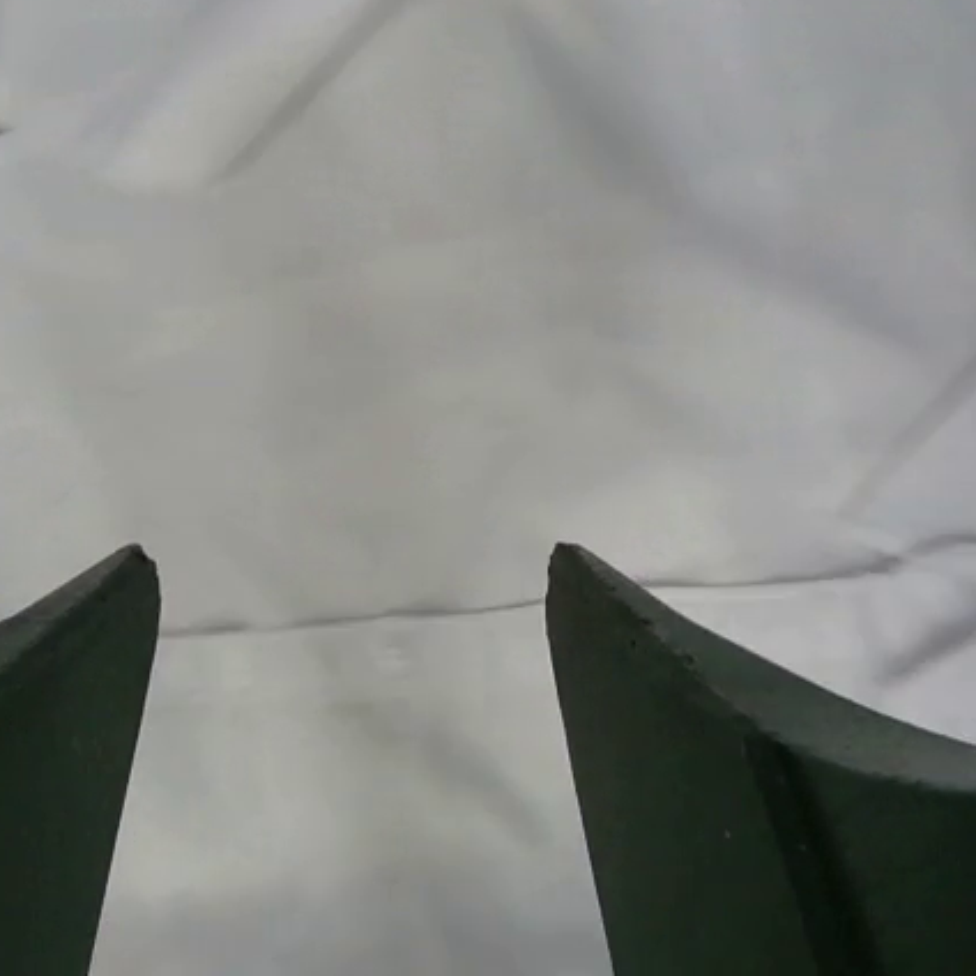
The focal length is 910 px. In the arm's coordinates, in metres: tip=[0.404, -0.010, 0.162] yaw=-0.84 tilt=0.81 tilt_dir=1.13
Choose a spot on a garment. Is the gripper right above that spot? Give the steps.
Garment: at (641, 217)
Spot straight below the gripper: (530, 436)
Offset right in the image ~ 0.031 m
Offset up in the image ~ 0.066 m
Image right, in the arm's axes = (cos(yaw), sin(yaw)) = (cos(-0.84), sin(-0.84)) = (0.667, -0.745)
Image up, in the arm's axes = (-sin(yaw), cos(yaw)) = (0.745, 0.667)
Move = offset right * image right + offset up * image up = 0.031 * (0.667, -0.745) + 0.066 * (0.745, 0.667) = (0.070, 0.021) m
Goal = tip + move = (0.404, -0.010) + (0.070, 0.021) = (0.474, 0.011) m
Length of the move = sqrt(0.070**2 + 0.021**2) = 0.073 m
Lined up (within 0.02 m)? 0.073 >= 0.02, so no
